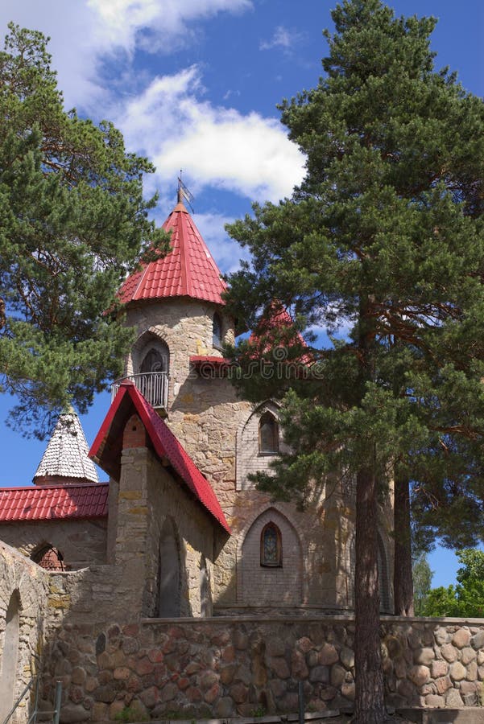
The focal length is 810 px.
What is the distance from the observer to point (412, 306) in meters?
12.8

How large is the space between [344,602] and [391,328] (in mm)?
8109

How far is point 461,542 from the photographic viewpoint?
44.1 ft

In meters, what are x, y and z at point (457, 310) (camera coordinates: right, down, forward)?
(3.31, -0.80, 12.35)

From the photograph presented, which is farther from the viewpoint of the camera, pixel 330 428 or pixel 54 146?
pixel 54 146

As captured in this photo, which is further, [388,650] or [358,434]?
[388,650]

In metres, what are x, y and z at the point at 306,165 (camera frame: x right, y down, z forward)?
(1.14, -3.48, 14.25)

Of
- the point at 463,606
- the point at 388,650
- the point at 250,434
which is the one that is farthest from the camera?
the point at 463,606

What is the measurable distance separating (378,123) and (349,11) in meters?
2.94

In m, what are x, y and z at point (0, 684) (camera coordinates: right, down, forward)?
(-3.25, 4.34, 10.85)

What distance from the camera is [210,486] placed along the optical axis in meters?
19.6

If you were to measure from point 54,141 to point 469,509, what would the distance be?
9363 mm

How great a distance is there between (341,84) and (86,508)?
9.46 meters

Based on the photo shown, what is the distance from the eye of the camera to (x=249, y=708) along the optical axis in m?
12.1

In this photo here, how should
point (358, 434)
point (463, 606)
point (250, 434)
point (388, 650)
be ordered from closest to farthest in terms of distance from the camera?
point (358, 434) < point (388, 650) < point (250, 434) < point (463, 606)

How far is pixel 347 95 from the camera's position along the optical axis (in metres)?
14.0

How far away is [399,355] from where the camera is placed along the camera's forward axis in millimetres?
12391

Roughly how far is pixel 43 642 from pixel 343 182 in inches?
341

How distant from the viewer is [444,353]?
38.7 ft

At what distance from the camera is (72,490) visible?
55.7 ft

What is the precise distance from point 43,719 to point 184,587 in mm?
3884

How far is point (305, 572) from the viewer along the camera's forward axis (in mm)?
18656

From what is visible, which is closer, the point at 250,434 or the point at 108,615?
the point at 108,615
